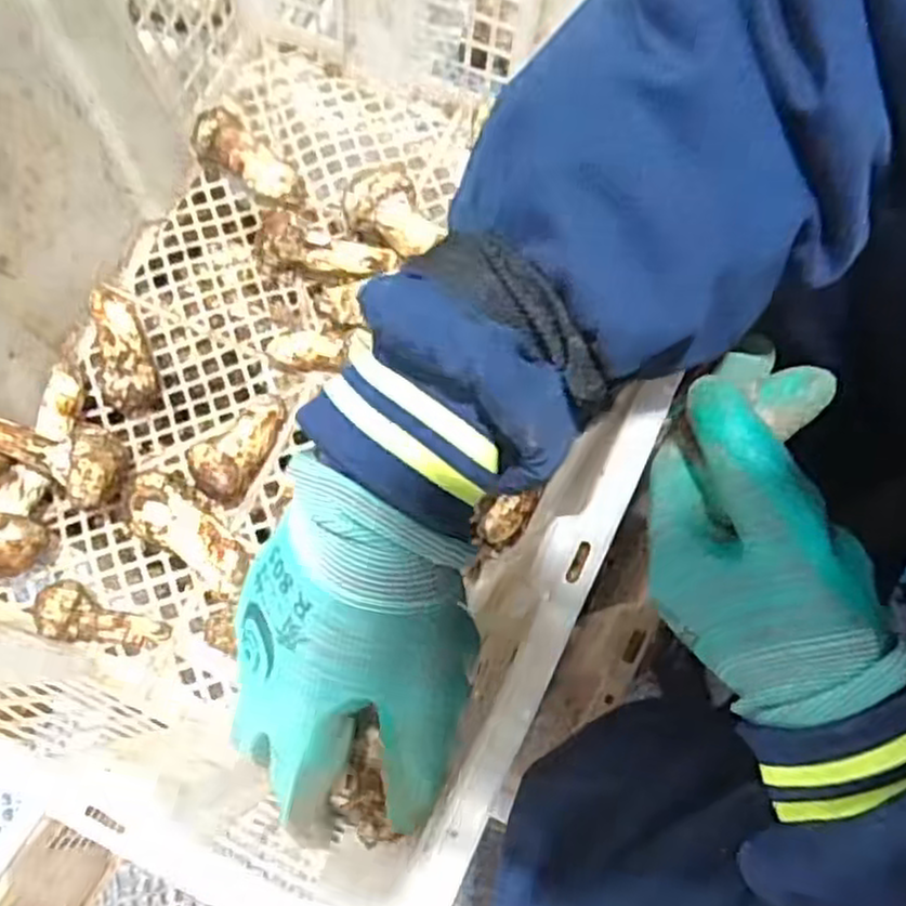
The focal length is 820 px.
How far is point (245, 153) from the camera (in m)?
0.50
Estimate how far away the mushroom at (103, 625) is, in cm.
44.1
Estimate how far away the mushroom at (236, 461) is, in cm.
46.3
